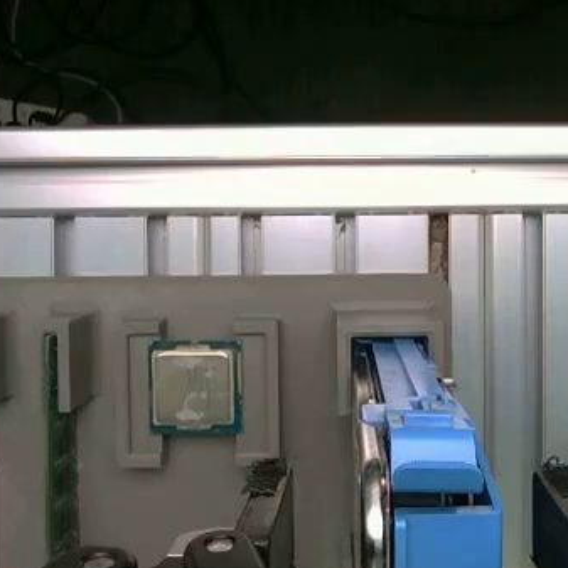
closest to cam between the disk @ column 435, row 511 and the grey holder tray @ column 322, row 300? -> The disk, I think.
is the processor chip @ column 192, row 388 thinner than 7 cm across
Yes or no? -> yes
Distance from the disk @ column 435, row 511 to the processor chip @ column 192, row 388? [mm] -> The distance is about 157 mm.
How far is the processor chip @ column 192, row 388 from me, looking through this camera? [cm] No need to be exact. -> It's roughly 26 cm from the lens.
